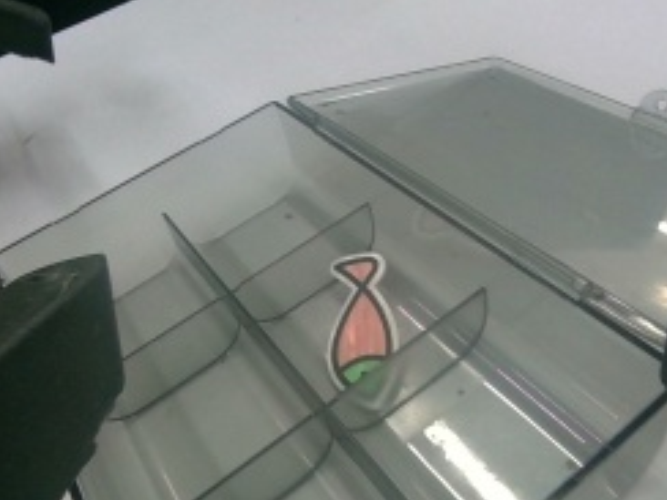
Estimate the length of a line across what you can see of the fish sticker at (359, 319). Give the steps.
Real span ≈ 1.9 cm
Endpoints: (337, 319), (392, 319)
Span in the image = 392 - 337 = 55 px
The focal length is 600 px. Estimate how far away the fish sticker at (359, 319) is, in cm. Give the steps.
Depth = focal length * real span / span in the image = 600 * 1.9 / 55 = 20.7 cm
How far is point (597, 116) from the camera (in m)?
0.262
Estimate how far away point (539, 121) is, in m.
0.267
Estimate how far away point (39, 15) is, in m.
0.284
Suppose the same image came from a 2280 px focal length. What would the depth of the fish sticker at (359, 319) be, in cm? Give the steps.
Depth = focal length * real span / span in the image = 2280 * 1.9 / 55 = 78.8 cm
